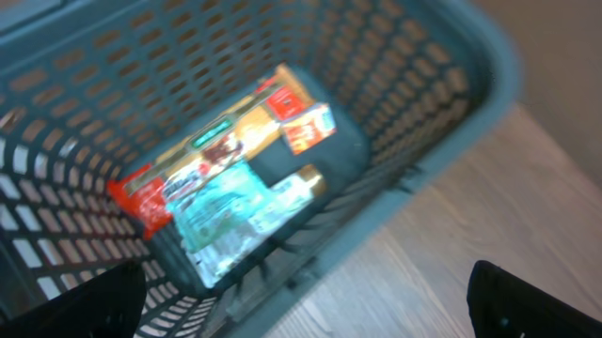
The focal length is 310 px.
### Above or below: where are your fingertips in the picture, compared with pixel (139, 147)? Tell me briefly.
The fingertips appear below pixel (139, 147) in the picture.

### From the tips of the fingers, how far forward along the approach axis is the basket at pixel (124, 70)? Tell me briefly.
Around 25.8 cm to go.

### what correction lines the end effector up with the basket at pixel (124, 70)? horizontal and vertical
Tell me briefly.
18.5 cm left and 2.6 cm up, then it's aligned.

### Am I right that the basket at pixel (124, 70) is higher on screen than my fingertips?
Yes.

